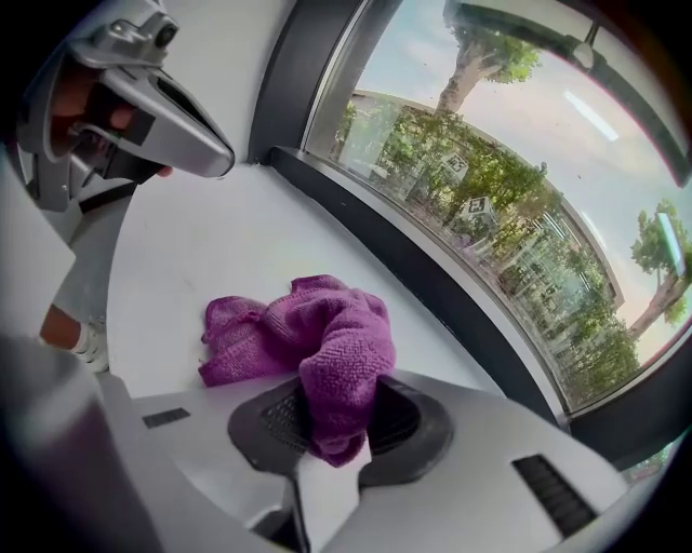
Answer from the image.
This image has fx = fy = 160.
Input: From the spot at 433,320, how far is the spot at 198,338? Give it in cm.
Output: Best guess: 24.0cm.
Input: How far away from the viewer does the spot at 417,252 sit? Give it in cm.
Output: The spot at 417,252 sits about 18.3cm away.
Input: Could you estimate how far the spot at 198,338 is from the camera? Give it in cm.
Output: Approximately 9.9cm.
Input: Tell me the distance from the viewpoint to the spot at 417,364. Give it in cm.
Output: 14.3cm, roughly.
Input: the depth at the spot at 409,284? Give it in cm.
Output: Roughly 20.3cm.
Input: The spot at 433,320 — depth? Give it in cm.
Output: About 18.6cm from the camera.
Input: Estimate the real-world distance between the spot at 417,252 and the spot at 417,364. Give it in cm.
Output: approx 12.4cm
